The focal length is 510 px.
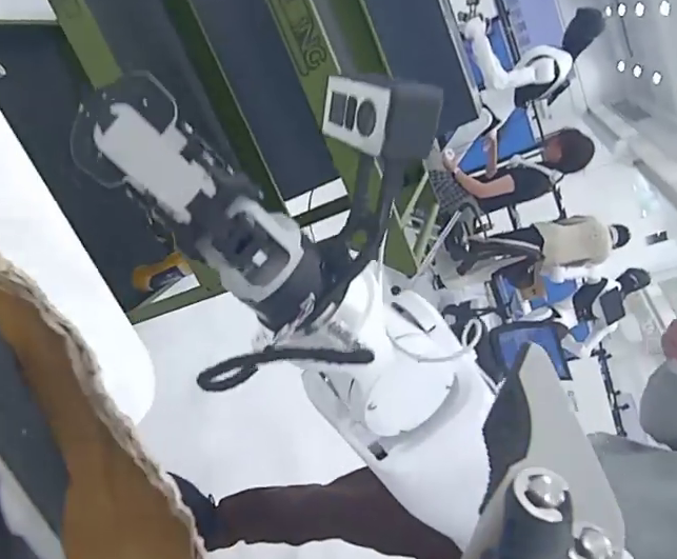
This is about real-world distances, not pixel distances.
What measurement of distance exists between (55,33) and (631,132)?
6134mm

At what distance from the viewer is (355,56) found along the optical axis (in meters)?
1.024

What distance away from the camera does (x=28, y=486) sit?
7.9cm

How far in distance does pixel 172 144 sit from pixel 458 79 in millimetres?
1090

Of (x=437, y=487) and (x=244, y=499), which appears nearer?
(x=437, y=487)

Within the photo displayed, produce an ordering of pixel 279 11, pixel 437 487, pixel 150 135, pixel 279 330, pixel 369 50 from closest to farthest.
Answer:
pixel 150 135, pixel 279 330, pixel 437 487, pixel 279 11, pixel 369 50

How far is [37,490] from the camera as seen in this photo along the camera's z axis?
82mm

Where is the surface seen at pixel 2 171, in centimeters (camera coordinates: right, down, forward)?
(-27.6, -9.2, 38.7)

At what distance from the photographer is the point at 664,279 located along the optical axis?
489.2 centimetres

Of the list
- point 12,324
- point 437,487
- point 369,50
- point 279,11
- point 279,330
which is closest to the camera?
point 12,324

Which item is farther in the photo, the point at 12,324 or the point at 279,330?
the point at 279,330

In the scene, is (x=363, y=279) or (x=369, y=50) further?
(x=369, y=50)

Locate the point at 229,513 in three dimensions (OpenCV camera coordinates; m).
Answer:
(-0.253, 0.550, 1.121)

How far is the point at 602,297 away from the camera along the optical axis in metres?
4.057

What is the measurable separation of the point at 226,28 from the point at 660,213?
542.6cm

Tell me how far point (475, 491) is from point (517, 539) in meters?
0.346

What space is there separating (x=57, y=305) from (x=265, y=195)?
80.6cm

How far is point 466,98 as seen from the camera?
121.6 centimetres

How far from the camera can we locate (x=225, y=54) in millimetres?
1084

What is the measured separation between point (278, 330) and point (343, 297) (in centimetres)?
4.4

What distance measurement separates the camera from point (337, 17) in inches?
38.92

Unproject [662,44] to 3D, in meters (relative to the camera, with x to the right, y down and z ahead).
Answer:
(3.308, -2.398, 5.664)

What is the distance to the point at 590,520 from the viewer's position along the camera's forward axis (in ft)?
0.281
